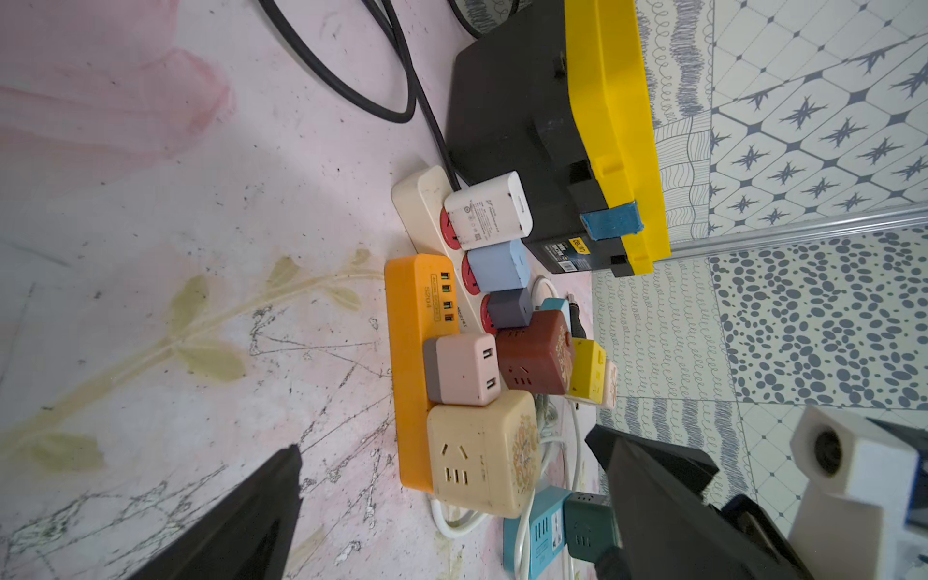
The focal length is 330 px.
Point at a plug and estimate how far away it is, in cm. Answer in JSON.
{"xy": [462, 367], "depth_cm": 20.7}
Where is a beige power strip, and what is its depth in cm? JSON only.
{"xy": [420, 194], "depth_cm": 25.1}
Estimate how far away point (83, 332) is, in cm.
11.9
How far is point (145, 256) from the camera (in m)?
0.136
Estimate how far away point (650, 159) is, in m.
0.298
